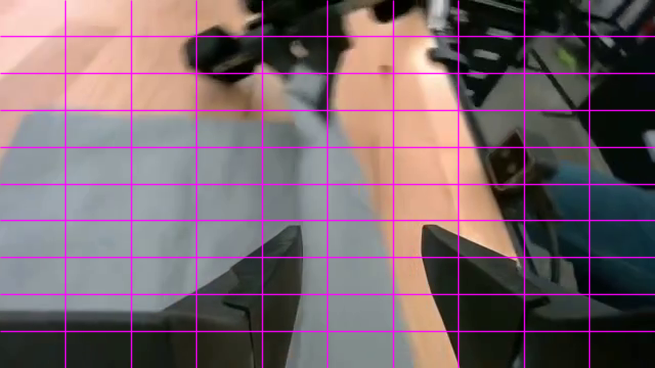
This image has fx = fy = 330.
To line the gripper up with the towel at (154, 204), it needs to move 134 millimetres to the left.
